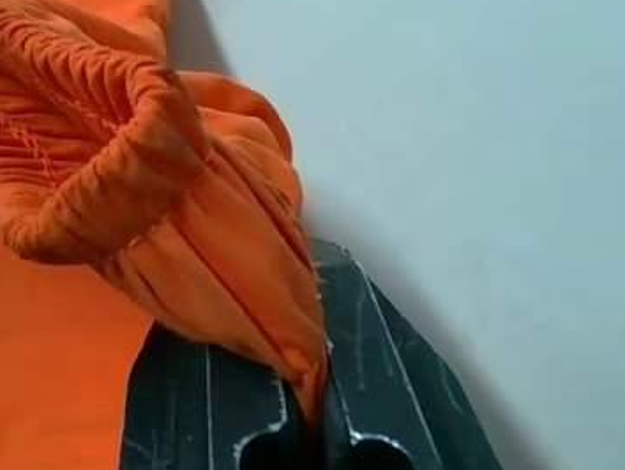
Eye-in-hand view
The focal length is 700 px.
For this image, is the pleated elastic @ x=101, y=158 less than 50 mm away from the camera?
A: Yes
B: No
B
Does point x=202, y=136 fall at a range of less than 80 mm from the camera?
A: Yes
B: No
A
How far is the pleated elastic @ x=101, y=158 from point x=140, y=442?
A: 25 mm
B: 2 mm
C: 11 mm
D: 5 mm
A
